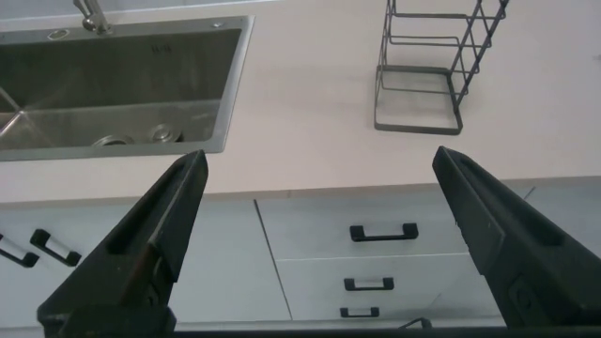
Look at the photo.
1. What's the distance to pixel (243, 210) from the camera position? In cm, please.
43.1 cm.
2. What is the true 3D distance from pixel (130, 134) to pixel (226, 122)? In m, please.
0.410 m.
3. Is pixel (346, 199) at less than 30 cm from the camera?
No.
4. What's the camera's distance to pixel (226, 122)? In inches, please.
18.2 in.
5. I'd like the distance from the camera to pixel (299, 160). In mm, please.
410 mm.
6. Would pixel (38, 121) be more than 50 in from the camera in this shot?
No.
